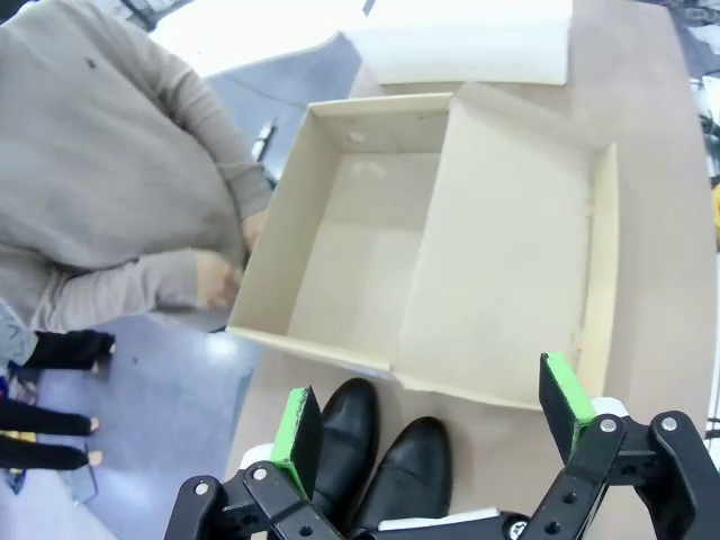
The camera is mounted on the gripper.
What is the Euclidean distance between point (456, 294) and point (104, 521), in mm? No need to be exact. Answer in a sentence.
From point (456, 294) to point (104, 521) it is 2491 mm.
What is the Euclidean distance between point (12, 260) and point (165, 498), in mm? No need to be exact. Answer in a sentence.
From point (12, 260) to point (165, 498) it is 1694 mm.
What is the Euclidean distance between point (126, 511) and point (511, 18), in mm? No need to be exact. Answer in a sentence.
From point (126, 511) to point (511, 18) it is 2491 mm.
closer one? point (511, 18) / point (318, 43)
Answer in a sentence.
For point (511, 18) versus point (318, 43), closer to the camera is point (511, 18).
